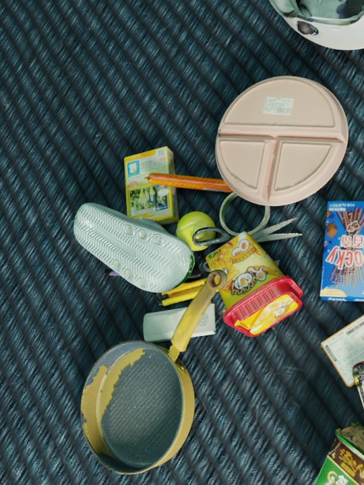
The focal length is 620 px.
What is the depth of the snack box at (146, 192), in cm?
109.5
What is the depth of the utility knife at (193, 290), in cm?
101.0
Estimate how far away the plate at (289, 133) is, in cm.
101.7
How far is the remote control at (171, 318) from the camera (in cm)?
100.2
